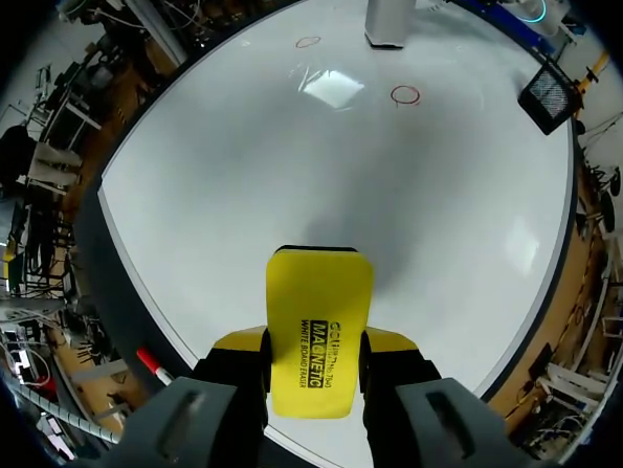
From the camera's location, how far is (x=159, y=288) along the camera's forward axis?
0.190m

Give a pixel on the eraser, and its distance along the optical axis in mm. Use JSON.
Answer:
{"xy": [318, 340], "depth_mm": 91}

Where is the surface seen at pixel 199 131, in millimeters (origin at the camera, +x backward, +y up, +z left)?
(-214, 120, 131)

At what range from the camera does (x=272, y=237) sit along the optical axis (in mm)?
182

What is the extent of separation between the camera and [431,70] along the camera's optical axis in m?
0.192

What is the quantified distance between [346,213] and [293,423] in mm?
202

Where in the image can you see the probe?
(391, 10)

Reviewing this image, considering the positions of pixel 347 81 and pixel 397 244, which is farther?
pixel 347 81

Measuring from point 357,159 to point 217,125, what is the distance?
0.527ft

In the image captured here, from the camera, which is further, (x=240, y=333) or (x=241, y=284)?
(x=241, y=284)

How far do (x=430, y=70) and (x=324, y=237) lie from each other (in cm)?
25.4

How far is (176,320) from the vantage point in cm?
18.2

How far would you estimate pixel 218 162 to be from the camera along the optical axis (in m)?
0.202

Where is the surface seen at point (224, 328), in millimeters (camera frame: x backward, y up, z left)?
(-175, -84, 78)

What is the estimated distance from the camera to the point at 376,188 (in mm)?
177

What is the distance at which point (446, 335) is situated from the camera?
14.9 centimetres

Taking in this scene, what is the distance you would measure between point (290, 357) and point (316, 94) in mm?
233

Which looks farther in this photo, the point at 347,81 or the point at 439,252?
the point at 347,81

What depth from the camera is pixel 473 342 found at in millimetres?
142
